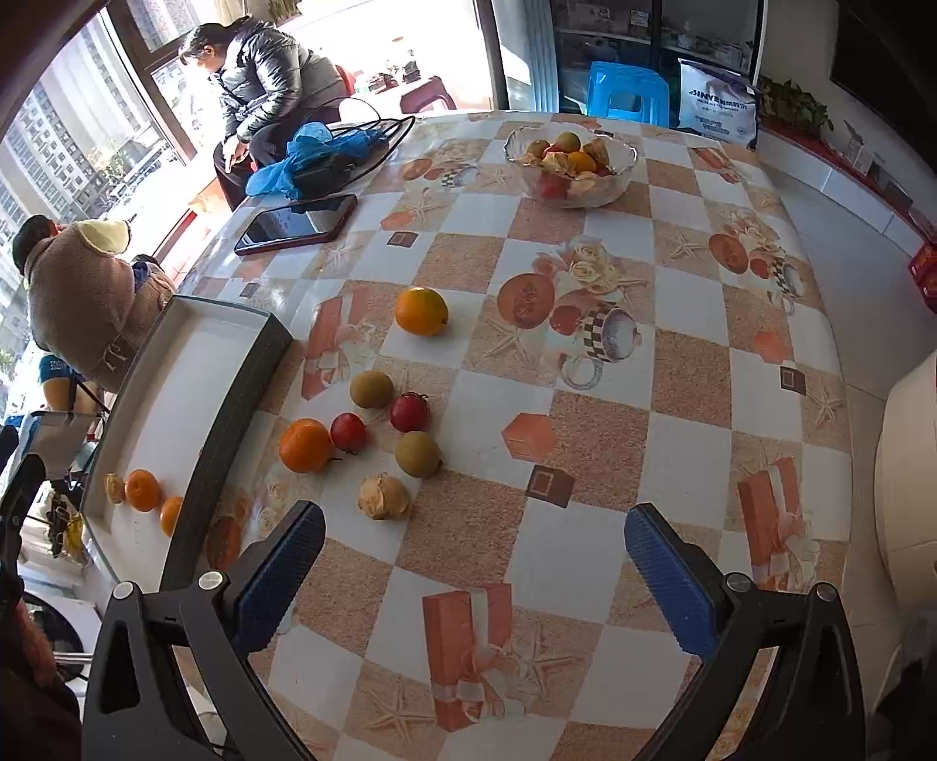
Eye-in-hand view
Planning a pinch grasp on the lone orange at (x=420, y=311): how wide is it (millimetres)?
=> roughly 38 millimetres
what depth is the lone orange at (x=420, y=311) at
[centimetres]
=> roughly 23.1 centimetres
